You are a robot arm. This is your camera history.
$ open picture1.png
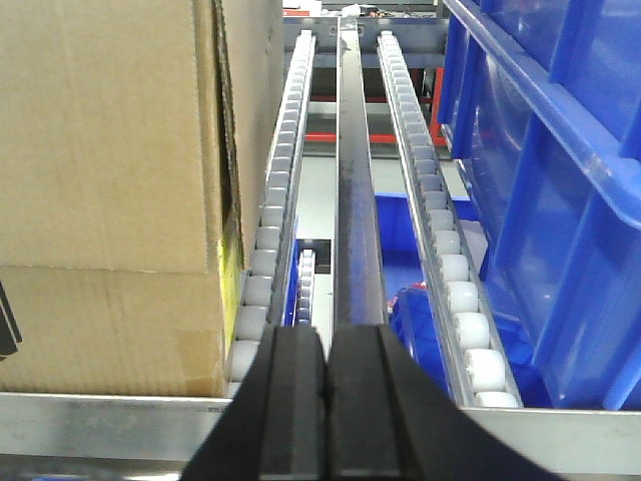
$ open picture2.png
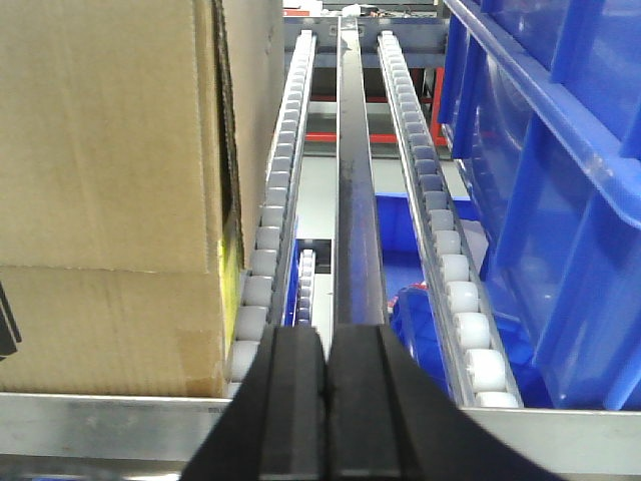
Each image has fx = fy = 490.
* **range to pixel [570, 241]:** 31.0 cm
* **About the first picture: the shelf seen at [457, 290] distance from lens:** 39.7 cm
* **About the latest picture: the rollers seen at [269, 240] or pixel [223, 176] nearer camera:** Pixel [223, 176]
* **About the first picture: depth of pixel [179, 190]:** 22.2 cm
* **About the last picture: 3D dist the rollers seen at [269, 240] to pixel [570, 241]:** 23.8 cm
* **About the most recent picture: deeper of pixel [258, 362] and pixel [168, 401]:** Pixel [168, 401]
